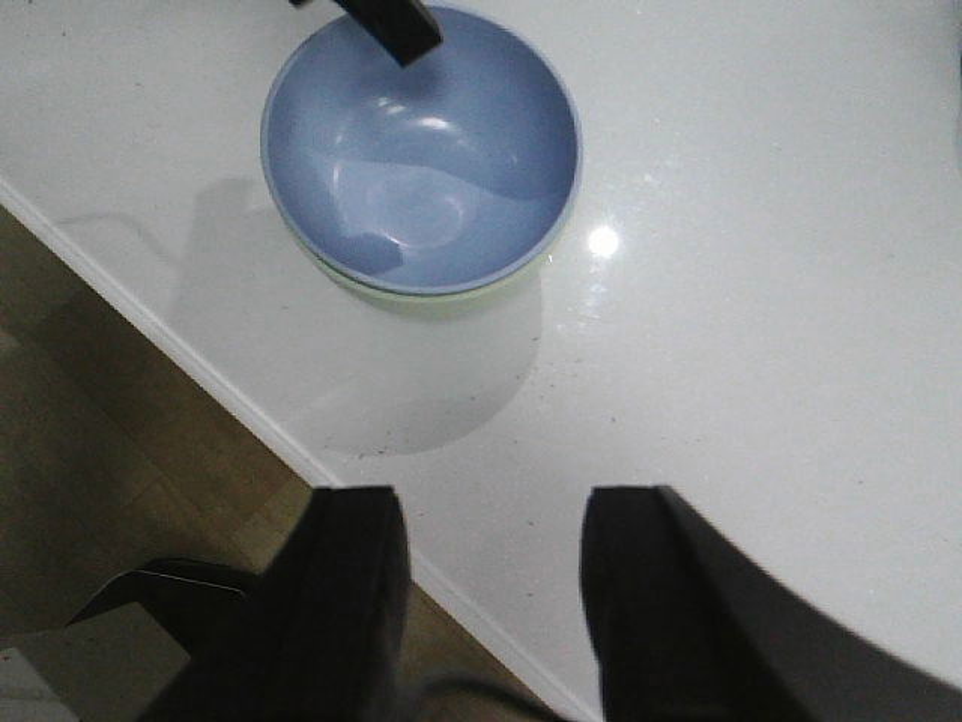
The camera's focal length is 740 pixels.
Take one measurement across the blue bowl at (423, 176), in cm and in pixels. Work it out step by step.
Actual span ≈ 13.2 cm
Edges: (264, 168), (577, 137)
Apparent span = √((577 − 264)² + (168 − 137)²) = 315 px
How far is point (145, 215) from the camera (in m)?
0.38
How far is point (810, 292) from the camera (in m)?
0.37
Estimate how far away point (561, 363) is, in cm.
35.1
